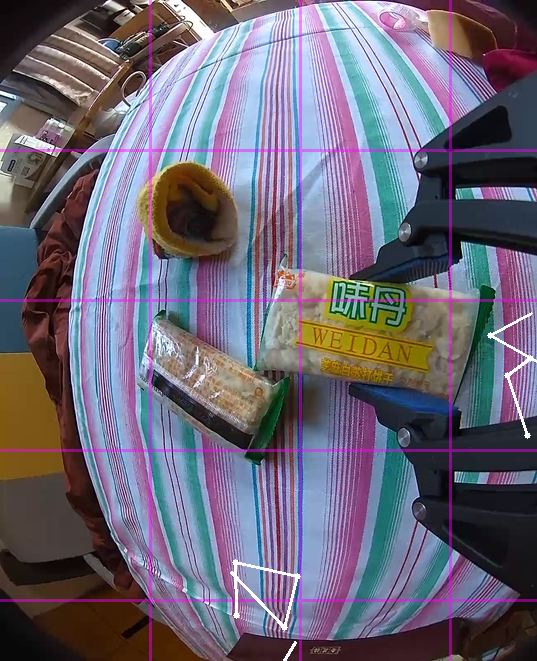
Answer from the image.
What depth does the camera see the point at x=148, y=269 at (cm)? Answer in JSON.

{"result_cm": 17.5}

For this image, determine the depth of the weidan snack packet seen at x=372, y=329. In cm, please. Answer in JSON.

{"result_cm": 10.1}

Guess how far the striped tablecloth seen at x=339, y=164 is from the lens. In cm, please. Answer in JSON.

{"result_cm": 12.6}

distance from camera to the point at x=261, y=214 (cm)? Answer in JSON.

{"result_cm": 14.3}

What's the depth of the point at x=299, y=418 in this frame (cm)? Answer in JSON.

{"result_cm": 13.2}

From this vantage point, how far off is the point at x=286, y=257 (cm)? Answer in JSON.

{"result_cm": 13.7}

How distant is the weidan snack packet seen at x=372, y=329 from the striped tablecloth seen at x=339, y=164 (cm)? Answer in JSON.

{"result_cm": 10.4}

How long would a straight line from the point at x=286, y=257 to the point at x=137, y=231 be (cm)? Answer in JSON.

{"result_cm": 15.0}

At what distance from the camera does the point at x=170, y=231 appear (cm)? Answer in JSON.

{"result_cm": 10.8}

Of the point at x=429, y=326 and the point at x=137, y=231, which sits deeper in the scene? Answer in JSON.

{"result": "point at x=137, y=231"}

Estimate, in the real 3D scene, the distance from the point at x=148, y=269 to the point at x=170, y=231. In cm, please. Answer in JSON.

{"result_cm": 8.6}

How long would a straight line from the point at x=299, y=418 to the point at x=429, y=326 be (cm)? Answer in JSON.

{"result_cm": 8.1}

